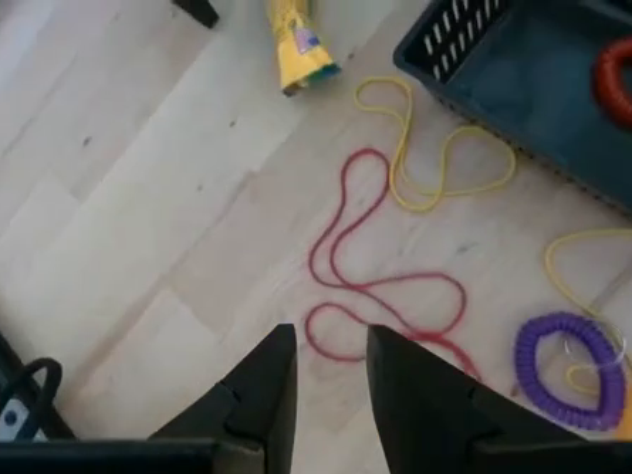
Operator: Would shoving the black basket at 499,54 leftward bring it closer to the middle of the picture?
Robot: yes
Operator: Which of the gripper's sides, left or right, faces the purple coil from the wrist camera's view?
Robot: right
Operator: In the camera's view, shifting the gripper which way, left or right, would narrow the sideways gap to the purple coil?
Robot: right
